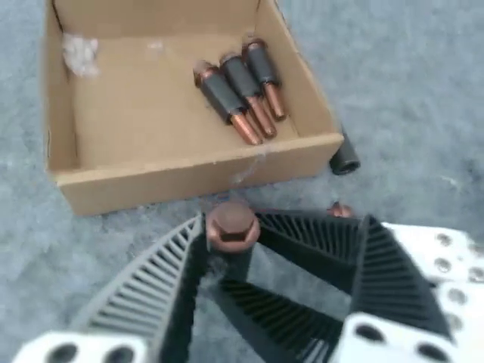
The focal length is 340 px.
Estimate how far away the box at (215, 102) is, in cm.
18.3
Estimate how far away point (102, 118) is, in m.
0.215
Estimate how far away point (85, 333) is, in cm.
7.8
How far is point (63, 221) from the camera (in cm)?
18.5
